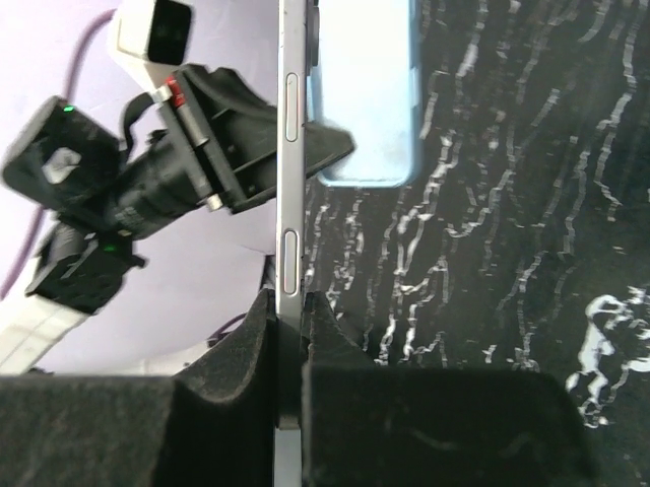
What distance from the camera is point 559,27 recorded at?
300mm

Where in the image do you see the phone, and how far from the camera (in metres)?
[290,152], 0.116 metres

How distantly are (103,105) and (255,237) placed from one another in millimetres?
324

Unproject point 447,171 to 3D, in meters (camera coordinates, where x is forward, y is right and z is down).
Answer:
(0.395, 0.109, -0.064)

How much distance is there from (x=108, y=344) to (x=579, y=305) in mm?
751

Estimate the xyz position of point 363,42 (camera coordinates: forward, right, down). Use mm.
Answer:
(253, 22, -116)

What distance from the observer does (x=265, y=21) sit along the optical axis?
685 millimetres

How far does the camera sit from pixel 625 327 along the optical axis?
252 mm

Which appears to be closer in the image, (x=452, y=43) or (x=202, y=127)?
(x=202, y=127)

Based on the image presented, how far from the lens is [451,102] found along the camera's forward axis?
39.4 cm

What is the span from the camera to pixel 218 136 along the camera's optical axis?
287mm

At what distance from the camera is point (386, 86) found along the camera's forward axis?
0.811 ft

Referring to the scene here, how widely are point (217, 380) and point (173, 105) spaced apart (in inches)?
10.04

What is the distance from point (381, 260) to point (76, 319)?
0.303m

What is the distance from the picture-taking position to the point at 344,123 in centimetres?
27.0

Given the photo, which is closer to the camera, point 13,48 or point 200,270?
point 13,48

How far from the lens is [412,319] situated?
43.0cm

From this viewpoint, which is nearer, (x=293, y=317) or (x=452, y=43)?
(x=293, y=317)
